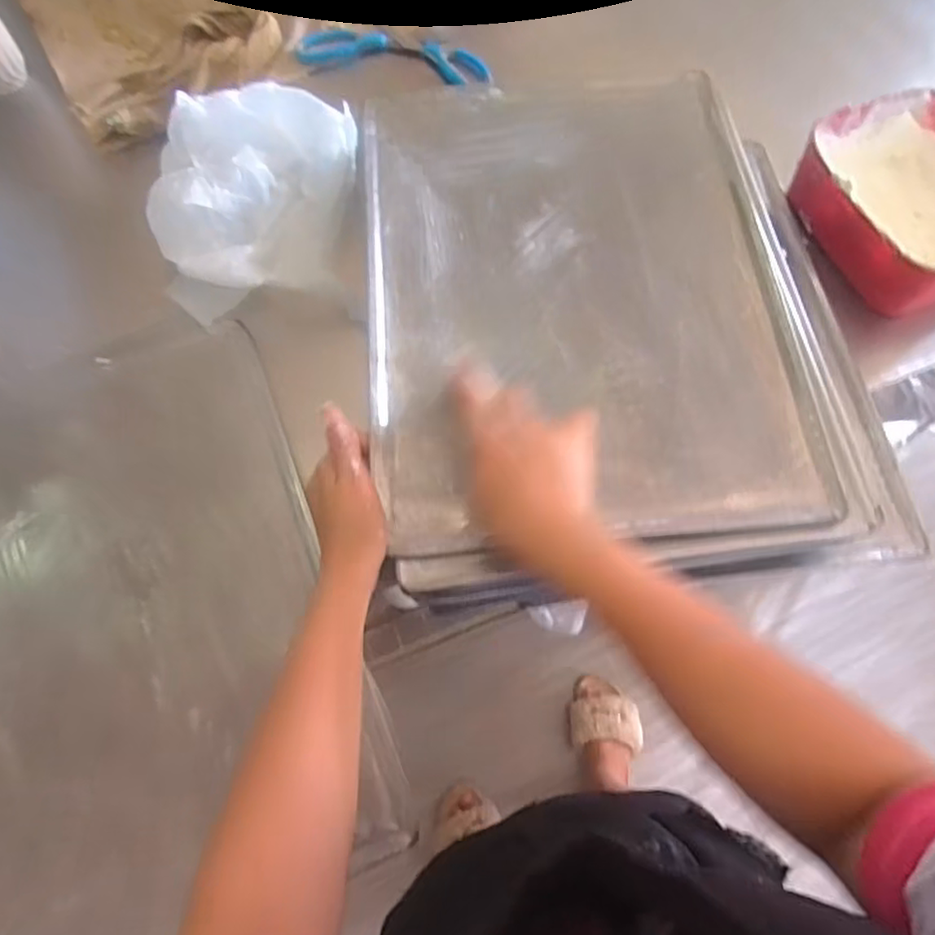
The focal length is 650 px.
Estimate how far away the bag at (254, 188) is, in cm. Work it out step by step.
Edge pixels: (209, 93), (209, 325)
Real size ≈ 21.8 cm
Size in the image = 325 − 93 = 232 px
Distance = focal length × real size / size in the image = 650 × 21.8 / 232 = 61.1 cm
